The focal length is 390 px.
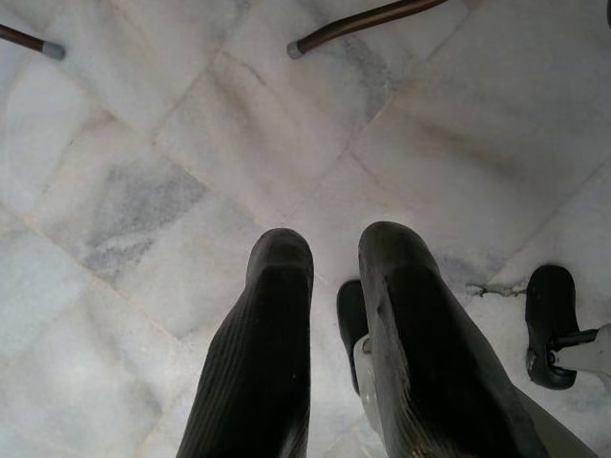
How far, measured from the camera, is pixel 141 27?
0.68 m

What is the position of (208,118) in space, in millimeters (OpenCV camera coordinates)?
(-171, -187, 668)

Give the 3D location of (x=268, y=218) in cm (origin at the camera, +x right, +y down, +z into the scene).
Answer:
(-6.7, -1.4, 66.1)

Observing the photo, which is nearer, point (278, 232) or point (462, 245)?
point (278, 232)

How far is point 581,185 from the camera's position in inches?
24.66

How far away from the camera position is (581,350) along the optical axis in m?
0.51

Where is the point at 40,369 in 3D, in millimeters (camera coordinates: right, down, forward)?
(-485, 258, 700)

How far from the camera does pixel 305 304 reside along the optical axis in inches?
2.96

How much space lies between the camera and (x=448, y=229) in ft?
2.10

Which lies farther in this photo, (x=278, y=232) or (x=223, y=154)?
(x=223, y=154)

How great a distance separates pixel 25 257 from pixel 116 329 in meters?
0.21

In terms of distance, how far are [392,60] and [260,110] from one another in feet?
0.77

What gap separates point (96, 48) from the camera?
68.2cm

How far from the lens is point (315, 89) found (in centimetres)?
65.4

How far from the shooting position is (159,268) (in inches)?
26.67

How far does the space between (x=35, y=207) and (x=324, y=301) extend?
543 millimetres

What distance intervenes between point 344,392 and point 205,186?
0.42 meters

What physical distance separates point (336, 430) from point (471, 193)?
1.498ft

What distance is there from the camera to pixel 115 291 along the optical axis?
68.5 centimetres

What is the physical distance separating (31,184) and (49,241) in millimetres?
108

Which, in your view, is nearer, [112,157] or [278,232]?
[278,232]
